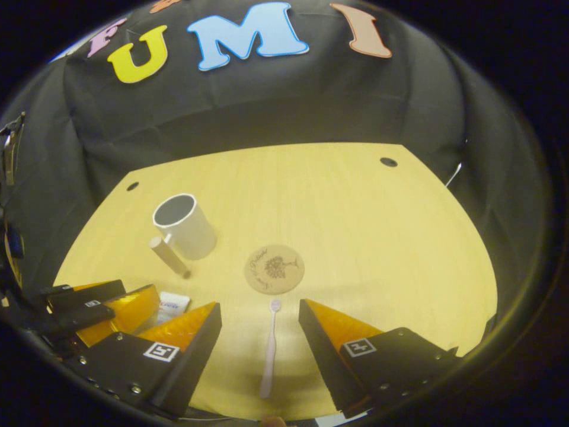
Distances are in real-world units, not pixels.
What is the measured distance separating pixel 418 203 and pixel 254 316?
0.419m

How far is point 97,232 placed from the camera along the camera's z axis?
0.345 m

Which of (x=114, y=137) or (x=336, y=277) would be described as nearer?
(x=336, y=277)

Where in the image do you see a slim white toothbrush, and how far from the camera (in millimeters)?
(269,350), 171 millimeters

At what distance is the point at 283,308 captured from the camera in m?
0.221

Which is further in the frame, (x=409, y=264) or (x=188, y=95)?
(x=188, y=95)

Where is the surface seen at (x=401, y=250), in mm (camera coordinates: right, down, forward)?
(203, 68, 275)

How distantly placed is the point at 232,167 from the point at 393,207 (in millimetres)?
435

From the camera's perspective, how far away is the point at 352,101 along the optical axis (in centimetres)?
47.4

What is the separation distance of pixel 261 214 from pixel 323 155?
0.320 m

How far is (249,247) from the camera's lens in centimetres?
30.0

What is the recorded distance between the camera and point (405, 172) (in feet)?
1.494

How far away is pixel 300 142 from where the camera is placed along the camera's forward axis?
2.053 ft

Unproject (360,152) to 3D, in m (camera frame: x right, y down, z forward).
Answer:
(0.251, -0.221, 0.553)

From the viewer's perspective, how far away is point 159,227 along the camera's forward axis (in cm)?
21.8

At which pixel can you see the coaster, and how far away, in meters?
(274,269), 0.264 meters

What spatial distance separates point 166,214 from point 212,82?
21.26 inches

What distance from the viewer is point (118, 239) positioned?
0.322 meters

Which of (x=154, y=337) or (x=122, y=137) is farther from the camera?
(x=122, y=137)
